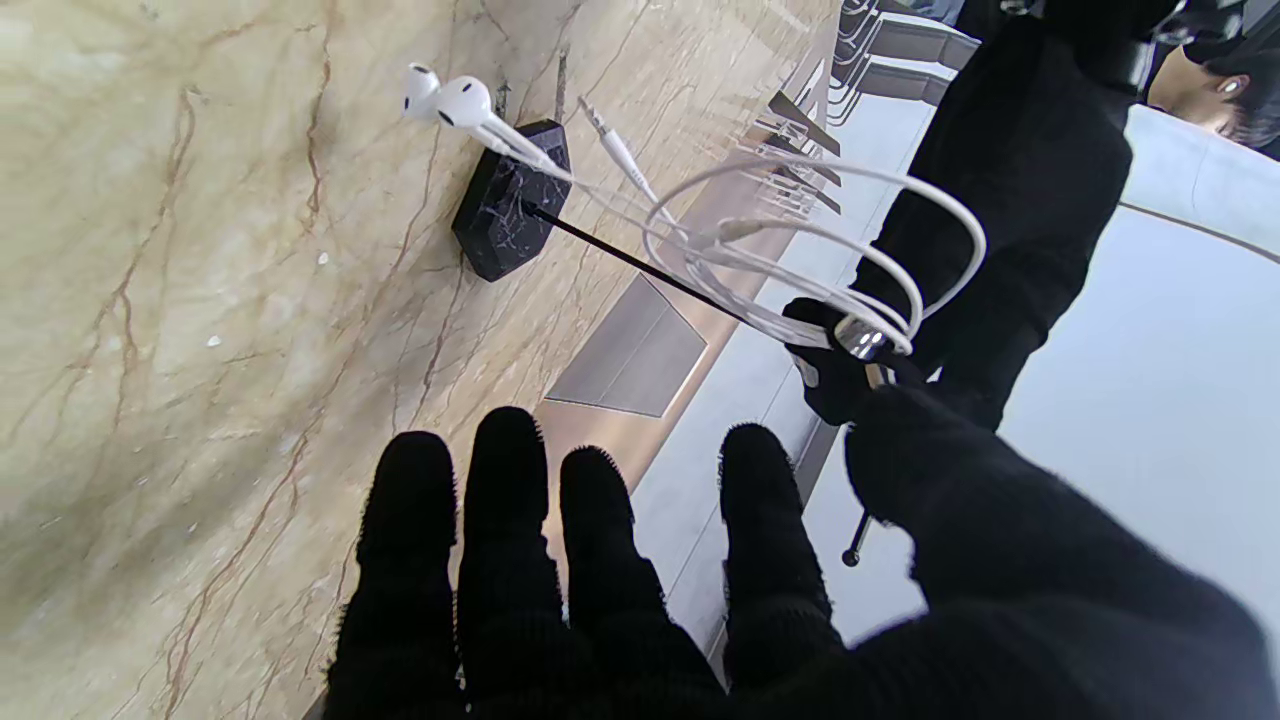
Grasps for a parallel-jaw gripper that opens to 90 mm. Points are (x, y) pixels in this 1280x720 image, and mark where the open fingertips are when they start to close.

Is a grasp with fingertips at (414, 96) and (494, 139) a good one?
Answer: No

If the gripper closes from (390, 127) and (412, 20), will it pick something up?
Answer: Yes

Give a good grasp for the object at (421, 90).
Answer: [[444, 156], [474, 74]]

